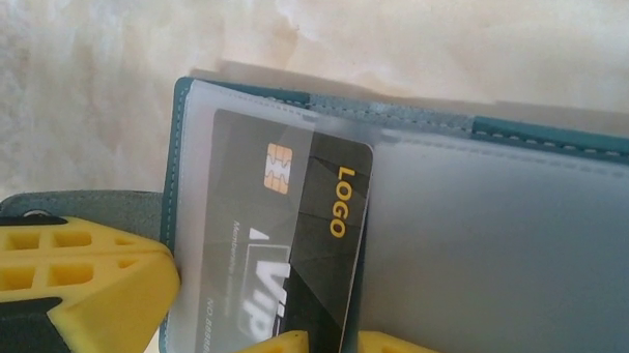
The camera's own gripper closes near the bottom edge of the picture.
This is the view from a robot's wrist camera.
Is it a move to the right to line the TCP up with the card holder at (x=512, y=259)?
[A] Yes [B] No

A

